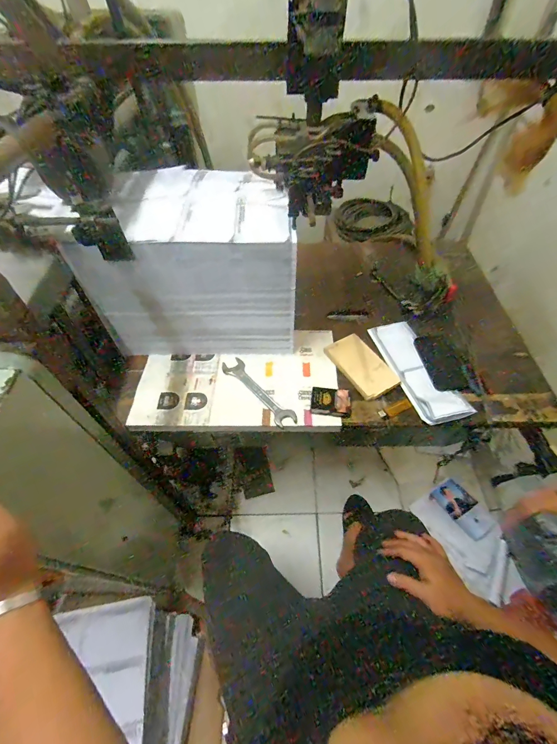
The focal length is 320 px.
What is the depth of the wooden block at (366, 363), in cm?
82.4
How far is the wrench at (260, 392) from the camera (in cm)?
78.7
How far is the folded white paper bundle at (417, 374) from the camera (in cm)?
81.2
